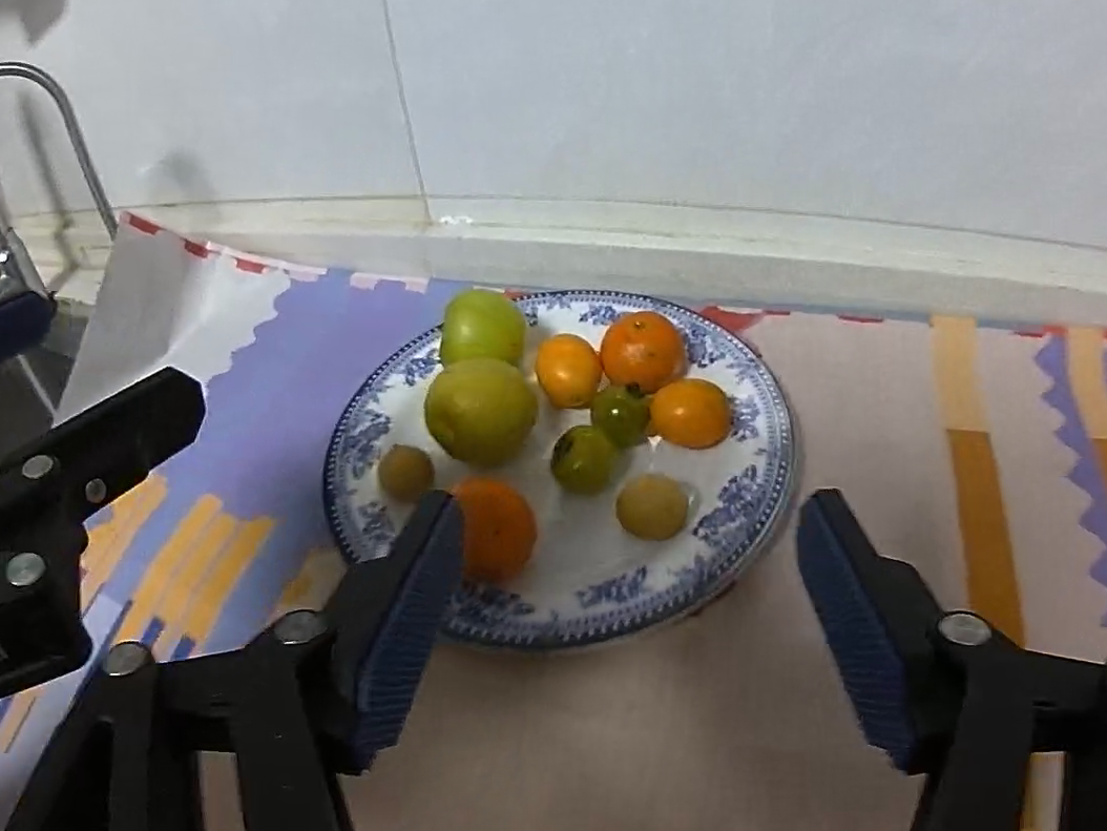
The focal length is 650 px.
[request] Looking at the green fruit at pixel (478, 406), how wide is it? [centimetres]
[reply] Roughly 4.8cm.
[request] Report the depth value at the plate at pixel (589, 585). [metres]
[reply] The depth is 0.233m.
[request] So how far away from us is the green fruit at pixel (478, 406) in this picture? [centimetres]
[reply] Approximately 26.9cm.
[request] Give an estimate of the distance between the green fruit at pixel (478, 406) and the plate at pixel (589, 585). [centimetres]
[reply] Around 8.9cm.
